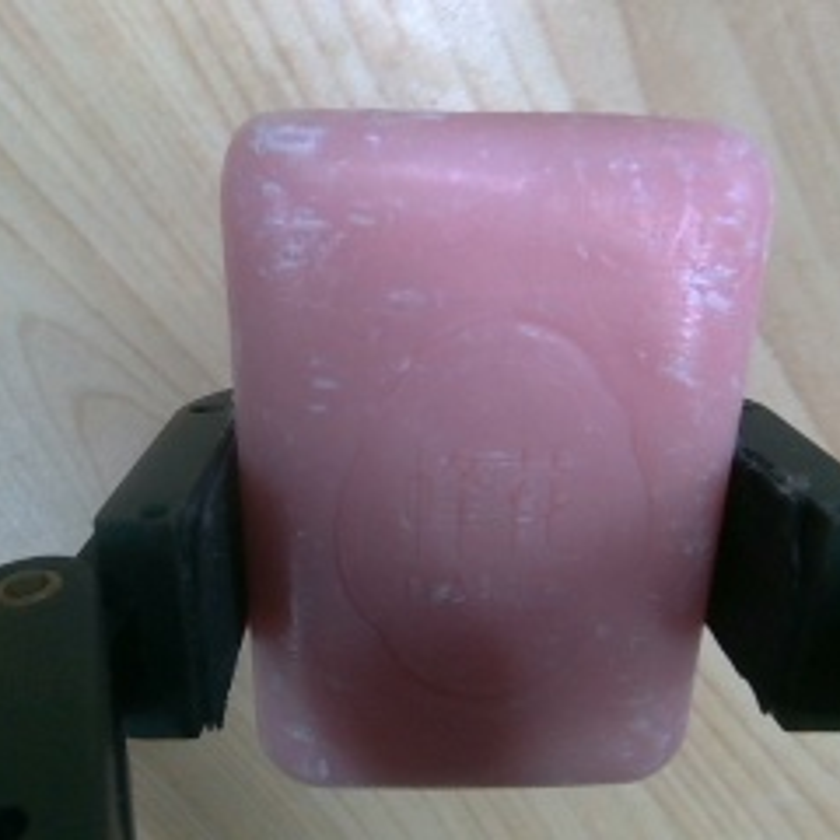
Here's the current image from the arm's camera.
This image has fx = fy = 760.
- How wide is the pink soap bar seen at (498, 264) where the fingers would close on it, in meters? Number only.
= 0.043
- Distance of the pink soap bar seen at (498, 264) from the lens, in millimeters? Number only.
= 59
